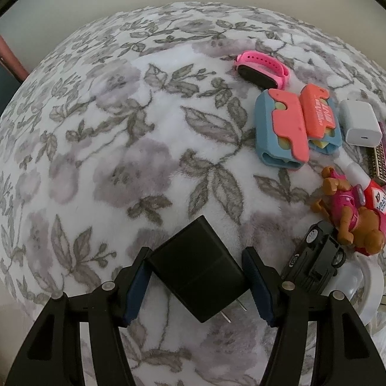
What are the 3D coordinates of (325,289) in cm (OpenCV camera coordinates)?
(10.6, 7.5, 10.1)

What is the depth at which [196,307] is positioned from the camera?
86mm

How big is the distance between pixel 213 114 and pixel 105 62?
8.35 inches

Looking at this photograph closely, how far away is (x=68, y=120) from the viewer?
175 millimetres

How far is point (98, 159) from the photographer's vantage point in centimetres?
15.1

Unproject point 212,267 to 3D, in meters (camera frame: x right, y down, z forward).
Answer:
(0.010, 0.039, 0.089)

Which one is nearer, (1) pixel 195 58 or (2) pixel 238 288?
(2) pixel 238 288

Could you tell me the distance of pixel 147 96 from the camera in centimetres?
16.5

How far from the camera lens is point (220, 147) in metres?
0.140

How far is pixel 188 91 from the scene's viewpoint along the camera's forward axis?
16.1 cm

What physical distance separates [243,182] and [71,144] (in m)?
0.180

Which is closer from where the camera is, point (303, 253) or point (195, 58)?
point (303, 253)

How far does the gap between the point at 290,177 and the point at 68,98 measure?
289 millimetres

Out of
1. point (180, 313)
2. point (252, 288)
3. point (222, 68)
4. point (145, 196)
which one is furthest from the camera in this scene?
point (222, 68)

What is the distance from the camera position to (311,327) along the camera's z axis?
0.094m

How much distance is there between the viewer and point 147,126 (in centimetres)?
15.4

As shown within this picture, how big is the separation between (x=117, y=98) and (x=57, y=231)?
15.2 cm
